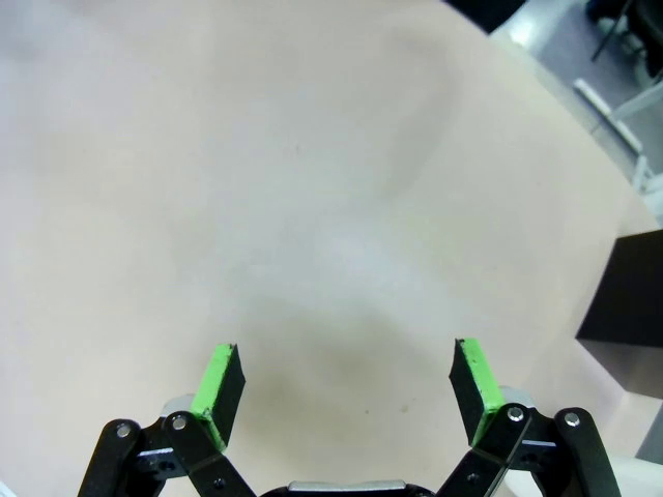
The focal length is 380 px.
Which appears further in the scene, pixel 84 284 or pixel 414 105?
pixel 414 105

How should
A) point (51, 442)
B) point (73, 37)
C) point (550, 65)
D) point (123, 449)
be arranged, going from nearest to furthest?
point (123, 449) < point (51, 442) < point (73, 37) < point (550, 65)

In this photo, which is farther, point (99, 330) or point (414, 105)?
point (414, 105)

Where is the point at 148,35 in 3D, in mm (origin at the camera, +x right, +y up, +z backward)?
(-151, 182, -248)

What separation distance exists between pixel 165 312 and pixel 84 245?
79 mm

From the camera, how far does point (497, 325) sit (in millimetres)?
264

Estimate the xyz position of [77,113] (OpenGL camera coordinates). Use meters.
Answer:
(-0.201, 0.113, -0.235)

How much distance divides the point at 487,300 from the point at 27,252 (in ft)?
1.157

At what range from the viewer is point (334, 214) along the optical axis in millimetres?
255

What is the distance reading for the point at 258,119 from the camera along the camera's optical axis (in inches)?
10.00

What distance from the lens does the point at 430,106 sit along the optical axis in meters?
0.273

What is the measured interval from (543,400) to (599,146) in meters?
0.248

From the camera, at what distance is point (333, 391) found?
0.801 feet

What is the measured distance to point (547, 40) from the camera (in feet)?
4.227

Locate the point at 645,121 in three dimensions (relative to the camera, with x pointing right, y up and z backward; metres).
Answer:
(1.473, 0.634, -1.240)

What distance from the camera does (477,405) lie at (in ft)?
0.334

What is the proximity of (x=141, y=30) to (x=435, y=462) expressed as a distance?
16.47 inches

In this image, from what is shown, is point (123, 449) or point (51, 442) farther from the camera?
point (51, 442)

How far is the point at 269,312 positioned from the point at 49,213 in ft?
0.609

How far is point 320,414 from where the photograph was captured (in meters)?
0.241

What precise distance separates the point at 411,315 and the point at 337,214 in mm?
86

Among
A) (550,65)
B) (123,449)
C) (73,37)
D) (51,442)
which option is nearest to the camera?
(123,449)

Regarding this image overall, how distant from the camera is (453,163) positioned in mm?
271
